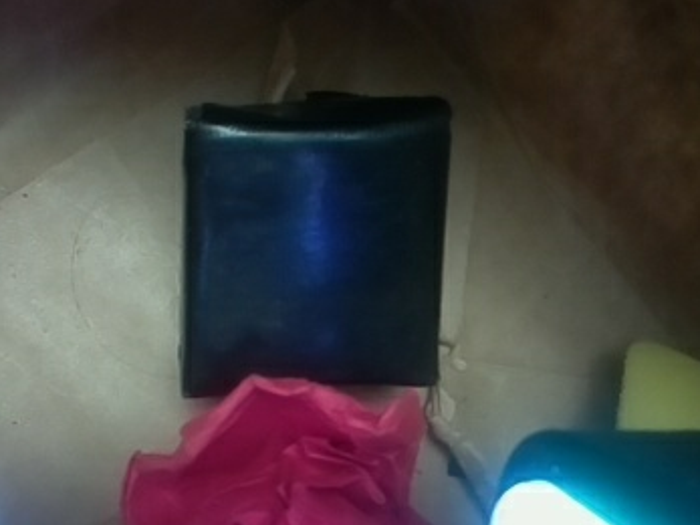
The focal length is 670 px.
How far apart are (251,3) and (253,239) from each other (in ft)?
0.191

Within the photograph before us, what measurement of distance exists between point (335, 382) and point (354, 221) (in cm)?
2.5

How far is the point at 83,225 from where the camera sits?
12.1cm

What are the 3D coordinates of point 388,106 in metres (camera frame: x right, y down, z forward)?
(0.006, -0.024, 0.105)

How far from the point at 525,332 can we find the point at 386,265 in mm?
48

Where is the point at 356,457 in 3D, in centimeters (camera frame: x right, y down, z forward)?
(0.1, 2.8, 9.7)

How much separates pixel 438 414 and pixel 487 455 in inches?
0.49

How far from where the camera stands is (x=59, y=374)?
115mm

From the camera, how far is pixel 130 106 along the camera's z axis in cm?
12.6

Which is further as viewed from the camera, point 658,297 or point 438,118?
point 658,297

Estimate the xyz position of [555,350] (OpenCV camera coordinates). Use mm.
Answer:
(41, 18, 142)

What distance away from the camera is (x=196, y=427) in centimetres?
9.4

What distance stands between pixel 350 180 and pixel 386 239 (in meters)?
0.011

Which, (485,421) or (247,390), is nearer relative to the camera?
(247,390)

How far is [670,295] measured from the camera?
14.8 centimetres

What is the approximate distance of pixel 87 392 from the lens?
116 millimetres

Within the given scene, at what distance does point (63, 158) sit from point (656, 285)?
0.404ft

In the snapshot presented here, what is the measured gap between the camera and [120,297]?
0.121m

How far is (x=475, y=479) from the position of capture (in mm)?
133

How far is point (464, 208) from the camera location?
14.1 cm
